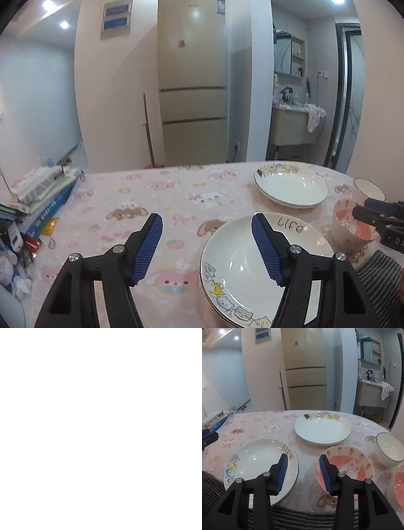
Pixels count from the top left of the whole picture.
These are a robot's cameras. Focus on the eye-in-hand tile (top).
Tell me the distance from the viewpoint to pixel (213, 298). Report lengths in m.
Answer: Its depth is about 0.138 m.
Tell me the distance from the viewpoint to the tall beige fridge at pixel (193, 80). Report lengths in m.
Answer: Its depth is about 1.093 m.
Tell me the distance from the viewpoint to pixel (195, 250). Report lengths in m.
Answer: Its depth is about 0.245 m.
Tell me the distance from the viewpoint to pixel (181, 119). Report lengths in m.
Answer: Its depth is about 1.203 m.
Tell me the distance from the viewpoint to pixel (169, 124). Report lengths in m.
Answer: Its depth is about 1.195 m.
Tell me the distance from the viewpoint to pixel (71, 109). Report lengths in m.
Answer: Its depth is about 2.629 m.
